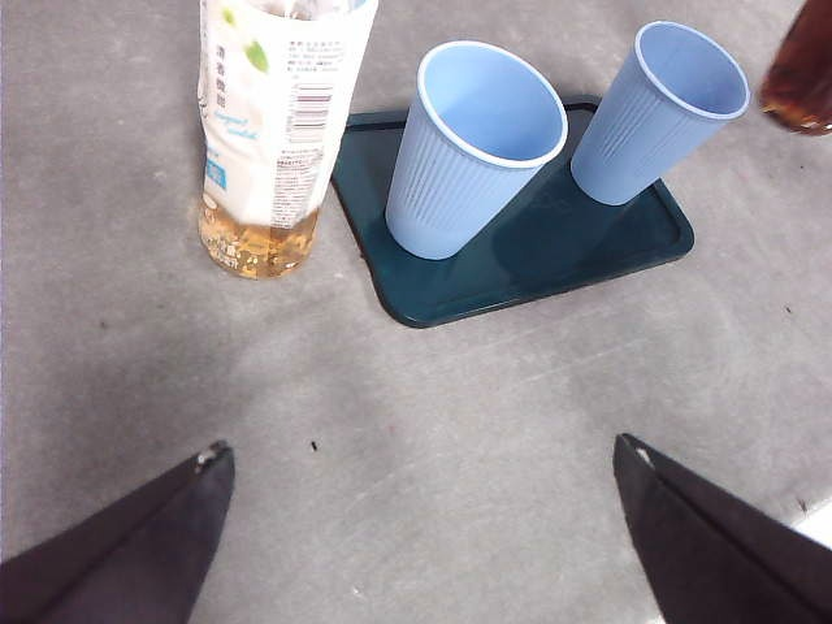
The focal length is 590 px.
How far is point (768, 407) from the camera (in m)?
0.43
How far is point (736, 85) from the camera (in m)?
0.39
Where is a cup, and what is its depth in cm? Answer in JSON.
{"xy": [486, 120], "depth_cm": 35.2}
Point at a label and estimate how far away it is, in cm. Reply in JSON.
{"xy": [278, 74], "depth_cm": 22.1}
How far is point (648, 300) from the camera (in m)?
0.45
